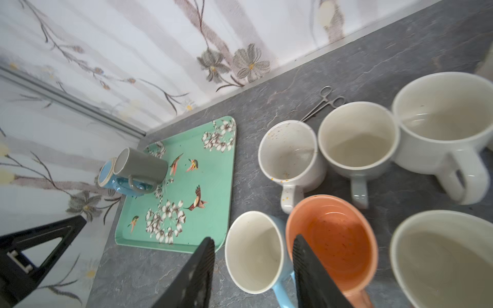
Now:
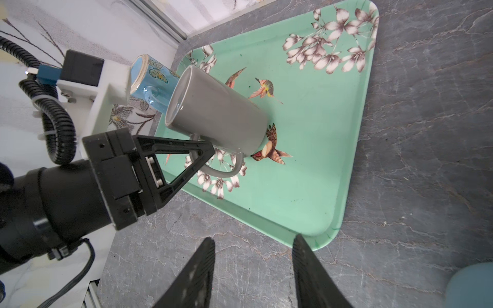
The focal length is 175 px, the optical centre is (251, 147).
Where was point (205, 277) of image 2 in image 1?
on the gripper
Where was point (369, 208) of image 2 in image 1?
hidden
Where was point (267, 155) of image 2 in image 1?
[196, 205]
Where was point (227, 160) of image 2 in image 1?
[174, 215]
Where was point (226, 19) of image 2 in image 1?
[172, 121]
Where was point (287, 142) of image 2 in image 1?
[206, 194]
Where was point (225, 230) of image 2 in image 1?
[175, 265]
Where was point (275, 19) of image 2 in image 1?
[197, 123]
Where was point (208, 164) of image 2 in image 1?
[162, 223]
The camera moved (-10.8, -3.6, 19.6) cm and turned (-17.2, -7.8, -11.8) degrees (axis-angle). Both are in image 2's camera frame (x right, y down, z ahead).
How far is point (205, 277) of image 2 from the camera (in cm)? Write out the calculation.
Match in image 1: it moves with the camera, so can't triangulate
Depth by eye ≈ 7.7 cm
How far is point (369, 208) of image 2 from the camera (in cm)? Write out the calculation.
Match in image 1: hidden, so can't triangulate
Depth by eye ≈ 18.1 cm
